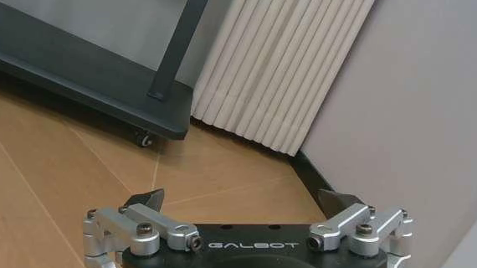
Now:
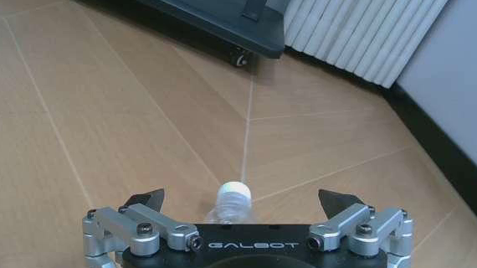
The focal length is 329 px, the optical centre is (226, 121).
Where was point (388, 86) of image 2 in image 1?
[293, 154]
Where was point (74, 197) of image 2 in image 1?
out of view
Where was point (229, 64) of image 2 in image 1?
[134, 144]
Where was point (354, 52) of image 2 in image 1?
[260, 124]
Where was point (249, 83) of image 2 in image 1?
[154, 164]
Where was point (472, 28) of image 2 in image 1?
[354, 105]
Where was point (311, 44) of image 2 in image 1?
[220, 118]
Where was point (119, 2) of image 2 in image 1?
[13, 79]
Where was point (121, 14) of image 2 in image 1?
[14, 93]
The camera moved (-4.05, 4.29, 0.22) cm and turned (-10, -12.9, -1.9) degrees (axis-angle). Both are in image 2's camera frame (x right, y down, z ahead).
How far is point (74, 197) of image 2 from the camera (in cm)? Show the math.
Match in image 1: out of view, so can't triangulate
Depth ≈ 28.1 cm
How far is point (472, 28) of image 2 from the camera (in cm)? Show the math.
Match in image 1: (354, 105)
Lens distortion: small
Without the rotation = (354, 105) rotated by (10, 12.9, 1.9) degrees = (456, 47)
Shift in y = 47 - 28 = 19 px
Pixels from centre = 47 - 121 = -74 px
Depth = (focal length · move down - pixels from centre · move ahead) / shift = (329 · 4.29 - (-74) · 0.22) / 19 = (1411.41 - (-16.28)) / 19 = 1427.69 / 19 = 75.1 cm
